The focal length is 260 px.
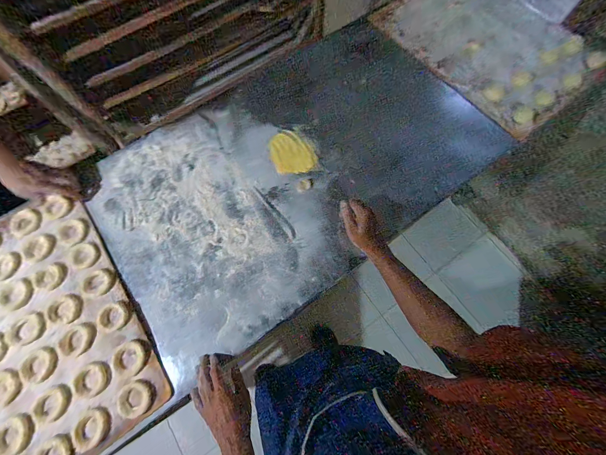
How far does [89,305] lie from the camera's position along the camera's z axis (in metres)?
0.566

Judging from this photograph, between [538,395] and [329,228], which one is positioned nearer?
[538,395]

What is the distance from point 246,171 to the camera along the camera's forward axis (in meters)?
0.678

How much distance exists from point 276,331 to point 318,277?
0.148 meters

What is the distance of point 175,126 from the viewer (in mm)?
727

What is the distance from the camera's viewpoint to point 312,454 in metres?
0.434

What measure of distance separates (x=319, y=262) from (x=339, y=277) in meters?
0.056

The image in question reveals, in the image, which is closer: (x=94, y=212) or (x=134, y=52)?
(x=94, y=212)

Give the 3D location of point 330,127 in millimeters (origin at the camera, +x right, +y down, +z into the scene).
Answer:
(69, -254, 649)

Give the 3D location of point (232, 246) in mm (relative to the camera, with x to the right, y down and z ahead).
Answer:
(-168, 46, 615)

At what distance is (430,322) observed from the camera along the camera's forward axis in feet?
1.592

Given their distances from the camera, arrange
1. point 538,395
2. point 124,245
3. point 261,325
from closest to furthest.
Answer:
point 538,395
point 261,325
point 124,245

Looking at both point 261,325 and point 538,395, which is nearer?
point 538,395

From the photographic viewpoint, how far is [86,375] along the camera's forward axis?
523 millimetres

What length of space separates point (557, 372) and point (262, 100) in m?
0.799

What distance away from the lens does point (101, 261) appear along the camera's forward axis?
0.599 metres

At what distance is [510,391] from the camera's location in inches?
15.42

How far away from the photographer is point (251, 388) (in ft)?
1.621

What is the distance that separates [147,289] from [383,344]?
52.9 cm

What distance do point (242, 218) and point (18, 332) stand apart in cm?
53.3

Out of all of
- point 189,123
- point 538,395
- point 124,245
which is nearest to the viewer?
point 538,395

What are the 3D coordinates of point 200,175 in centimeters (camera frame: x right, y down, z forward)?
(-27.0, -13.7, 67.5)

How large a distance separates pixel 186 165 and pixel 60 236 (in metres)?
0.338
